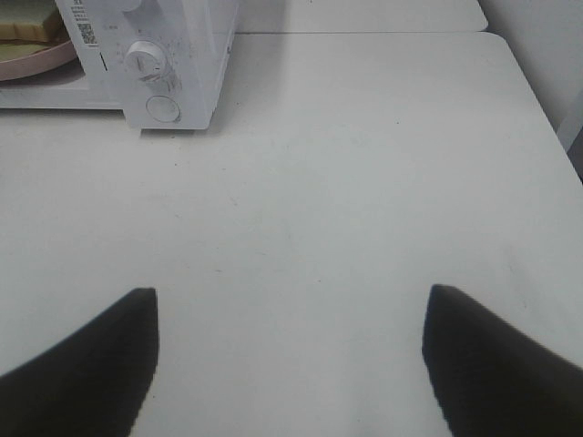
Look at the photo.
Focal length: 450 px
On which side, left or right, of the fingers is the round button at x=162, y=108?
left

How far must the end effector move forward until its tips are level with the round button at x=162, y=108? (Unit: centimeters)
40.9cm

